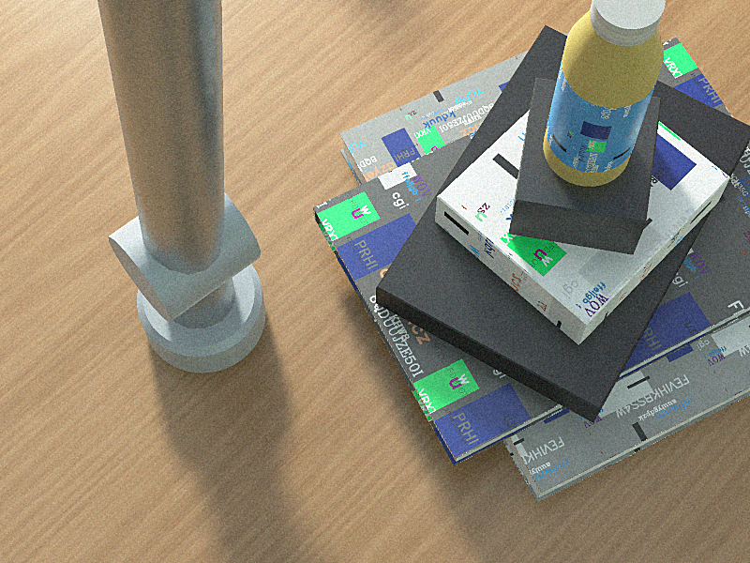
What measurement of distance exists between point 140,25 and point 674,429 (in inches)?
17.88

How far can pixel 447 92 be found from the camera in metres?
0.862

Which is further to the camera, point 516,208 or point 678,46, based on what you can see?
point 678,46

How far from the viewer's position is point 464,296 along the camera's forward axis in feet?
2.520

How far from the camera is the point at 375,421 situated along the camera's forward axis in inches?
31.65

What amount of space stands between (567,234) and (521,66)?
13.4 cm

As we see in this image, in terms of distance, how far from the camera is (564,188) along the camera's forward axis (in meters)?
0.714

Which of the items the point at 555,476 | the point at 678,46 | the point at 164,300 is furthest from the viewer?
the point at 678,46

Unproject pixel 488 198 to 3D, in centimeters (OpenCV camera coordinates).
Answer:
(6.0, -4.4, 75.6)

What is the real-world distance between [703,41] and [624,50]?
30.9 centimetres

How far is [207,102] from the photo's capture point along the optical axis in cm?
52.8

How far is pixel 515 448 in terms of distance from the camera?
2.576 feet

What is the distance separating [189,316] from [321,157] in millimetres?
151

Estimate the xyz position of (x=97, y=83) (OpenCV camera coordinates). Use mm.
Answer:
(-171, -122, 889)

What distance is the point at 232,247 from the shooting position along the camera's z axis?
2.366 feet

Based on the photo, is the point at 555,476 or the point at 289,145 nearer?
the point at 555,476

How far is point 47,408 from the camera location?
806 millimetres
